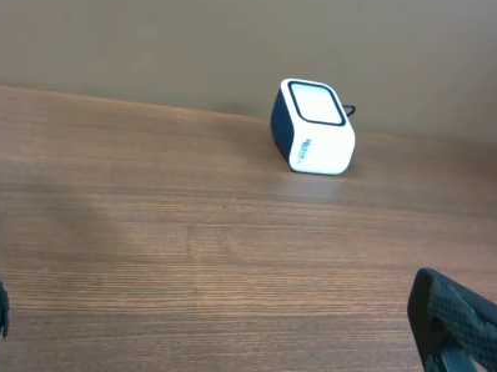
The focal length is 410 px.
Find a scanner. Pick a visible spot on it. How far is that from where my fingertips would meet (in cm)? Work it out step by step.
Where the fingertips would meet: at (204, 291), depth ≈ 9.5 cm
Scanner: at (314, 129), depth ≈ 51.5 cm
Ahead = object depth - fingertip depth = 51.5 - 9.5 = 42.0 cm
Right of the fingertips ≈ 13.5 cm
Down from the fingertips ≈ -5.8 cm
Distance = √(ahead² + right² + down²) = √(42.0² + 13.5² + (-5.8)²) = 44.5 cm
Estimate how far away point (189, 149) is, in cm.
52.8
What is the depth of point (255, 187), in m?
0.479
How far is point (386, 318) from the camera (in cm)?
34.2
